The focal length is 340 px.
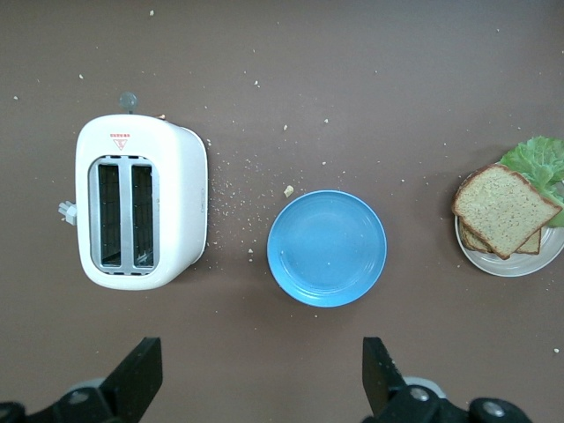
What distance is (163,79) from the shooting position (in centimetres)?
55.7

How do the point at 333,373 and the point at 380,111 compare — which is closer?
the point at 380,111

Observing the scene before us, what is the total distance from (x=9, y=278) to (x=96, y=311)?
0.161m

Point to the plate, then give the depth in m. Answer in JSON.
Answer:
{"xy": [498, 262], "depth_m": 0.580}

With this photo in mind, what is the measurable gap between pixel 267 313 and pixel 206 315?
108 millimetres

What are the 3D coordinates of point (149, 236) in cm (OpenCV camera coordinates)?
(-18.6, 2.9, 46.6)

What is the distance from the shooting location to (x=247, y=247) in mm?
591

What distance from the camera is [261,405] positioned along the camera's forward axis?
2.058ft

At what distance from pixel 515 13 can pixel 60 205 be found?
2.638ft

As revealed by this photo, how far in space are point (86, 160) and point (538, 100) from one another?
68.7 centimetres

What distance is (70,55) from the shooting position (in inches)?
21.71

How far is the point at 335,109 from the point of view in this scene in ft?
1.846

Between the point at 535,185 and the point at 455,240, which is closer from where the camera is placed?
the point at 535,185

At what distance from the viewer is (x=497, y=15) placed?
0.543 meters

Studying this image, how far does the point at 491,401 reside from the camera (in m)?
0.096

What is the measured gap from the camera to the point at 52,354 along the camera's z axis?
615mm

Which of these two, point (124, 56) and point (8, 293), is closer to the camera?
point (124, 56)

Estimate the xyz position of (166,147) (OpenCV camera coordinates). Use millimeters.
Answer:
(-144, -82, 412)
